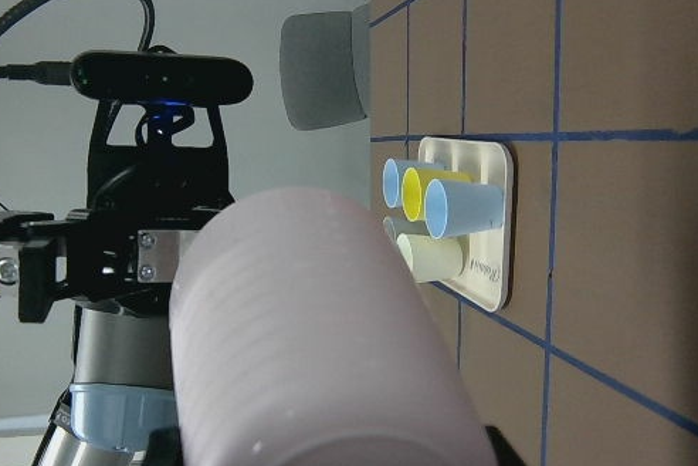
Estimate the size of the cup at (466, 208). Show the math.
Actual size ≈ 9.6 cm
Edges: (426, 208), (502, 208)
Apparent size = 502 − 426 = 76 px
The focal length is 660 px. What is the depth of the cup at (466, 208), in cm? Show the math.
Distance from the camera = focal length × actual size ÷ apparent size = 660 × 9.6 ÷ 76 = 83.4 cm
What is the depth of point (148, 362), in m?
0.426
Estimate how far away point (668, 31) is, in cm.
54.5
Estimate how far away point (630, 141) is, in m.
0.599
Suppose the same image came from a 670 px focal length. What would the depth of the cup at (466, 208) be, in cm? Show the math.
Distance from the camera = focal length × actual size ÷ apparent size = 670 × 9.6 ÷ 76 = 84.6 cm
